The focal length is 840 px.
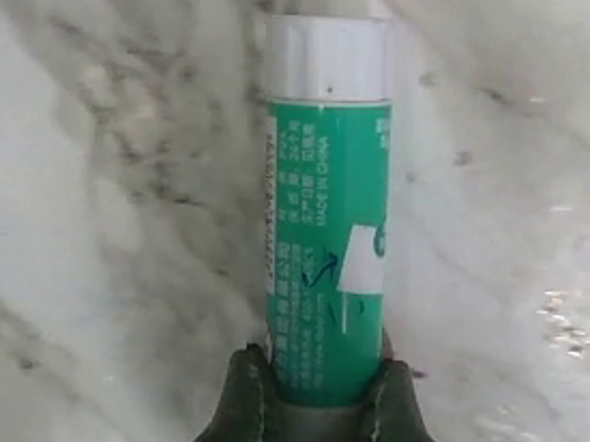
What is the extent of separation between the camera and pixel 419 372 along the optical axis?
0.499ft

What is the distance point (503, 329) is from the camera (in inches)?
5.89

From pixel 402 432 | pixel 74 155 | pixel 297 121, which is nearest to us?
pixel 402 432

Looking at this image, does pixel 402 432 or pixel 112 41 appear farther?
pixel 112 41

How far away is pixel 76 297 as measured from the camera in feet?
0.50

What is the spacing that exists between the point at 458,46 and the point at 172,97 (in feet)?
0.16

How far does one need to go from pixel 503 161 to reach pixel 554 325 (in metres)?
0.03

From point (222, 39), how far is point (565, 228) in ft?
0.22

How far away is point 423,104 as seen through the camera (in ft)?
0.47

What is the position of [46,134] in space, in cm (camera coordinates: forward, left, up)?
(14.7, 4.1, 1.4)

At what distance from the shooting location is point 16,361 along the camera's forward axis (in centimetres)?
15.5

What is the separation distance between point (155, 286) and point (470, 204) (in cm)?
5.7

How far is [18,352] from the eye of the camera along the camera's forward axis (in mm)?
155

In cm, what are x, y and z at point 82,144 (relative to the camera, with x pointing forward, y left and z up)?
(14.7, 3.5, 1.3)

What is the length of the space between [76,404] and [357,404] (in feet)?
0.18

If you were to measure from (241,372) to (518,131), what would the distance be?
0.202ft

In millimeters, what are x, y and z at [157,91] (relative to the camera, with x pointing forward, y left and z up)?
(144, 23, 21)

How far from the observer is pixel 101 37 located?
0.14m

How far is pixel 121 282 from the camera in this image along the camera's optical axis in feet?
0.50

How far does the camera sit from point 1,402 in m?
0.16

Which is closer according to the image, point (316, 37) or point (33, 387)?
point (316, 37)

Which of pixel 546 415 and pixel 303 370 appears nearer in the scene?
pixel 303 370

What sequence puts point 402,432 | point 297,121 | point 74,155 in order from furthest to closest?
point 74,155, point 297,121, point 402,432
